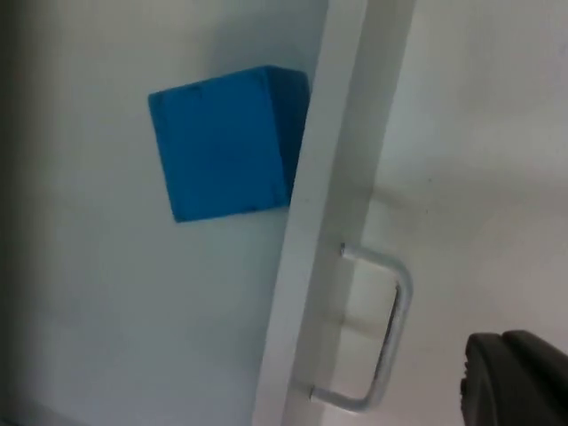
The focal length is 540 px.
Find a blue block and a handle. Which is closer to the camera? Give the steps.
Blue block: pixel (226, 143), depth ≈ 19.7 cm
Handle: pixel (390, 335), depth ≈ 24.3 cm
Compare the depths: 19.7 < 24.3
Answer: blue block
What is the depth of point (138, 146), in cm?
27.6
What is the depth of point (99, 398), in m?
0.311
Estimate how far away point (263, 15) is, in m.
0.249
